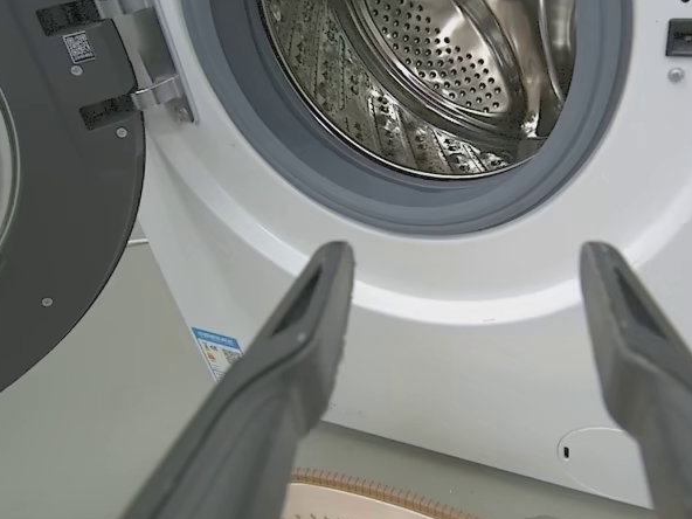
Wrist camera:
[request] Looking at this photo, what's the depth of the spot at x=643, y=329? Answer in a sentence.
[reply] The spot at x=643, y=329 lies at roughly 84 mm from the camera.
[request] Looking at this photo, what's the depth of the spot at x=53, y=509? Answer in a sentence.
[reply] The spot at x=53, y=509 lies at roughly 760 mm from the camera.
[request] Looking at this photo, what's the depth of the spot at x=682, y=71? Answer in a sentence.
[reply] The spot at x=682, y=71 lies at roughly 310 mm from the camera.
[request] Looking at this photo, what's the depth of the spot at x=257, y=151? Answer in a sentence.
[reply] The spot at x=257, y=151 lies at roughly 531 mm from the camera.
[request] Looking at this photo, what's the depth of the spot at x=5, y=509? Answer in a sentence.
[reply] The spot at x=5, y=509 lies at roughly 781 mm from the camera.
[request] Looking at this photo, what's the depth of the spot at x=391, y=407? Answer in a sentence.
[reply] The spot at x=391, y=407 lies at roughly 634 mm from the camera.
